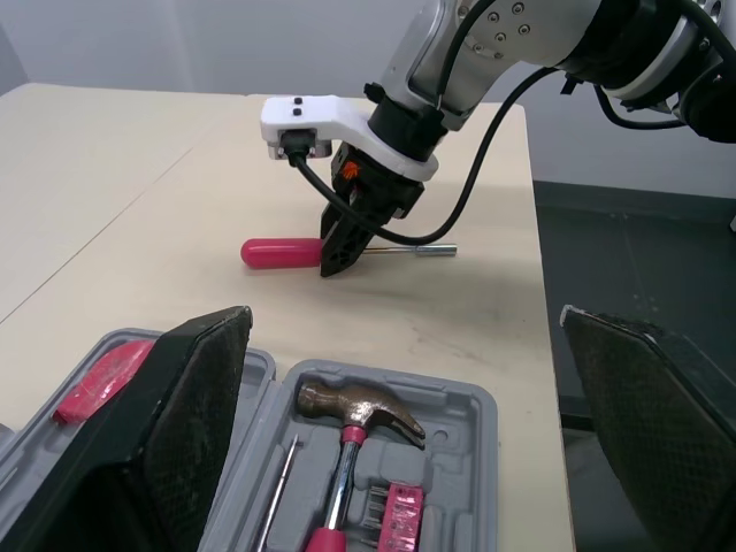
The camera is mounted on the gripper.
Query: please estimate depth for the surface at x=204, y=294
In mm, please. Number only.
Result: 352
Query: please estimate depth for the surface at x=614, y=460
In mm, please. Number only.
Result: 82
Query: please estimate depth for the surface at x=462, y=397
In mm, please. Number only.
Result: 253
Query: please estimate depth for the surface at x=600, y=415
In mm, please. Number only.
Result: 87
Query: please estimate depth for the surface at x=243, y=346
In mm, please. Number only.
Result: 99
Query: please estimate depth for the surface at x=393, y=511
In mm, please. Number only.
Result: 209
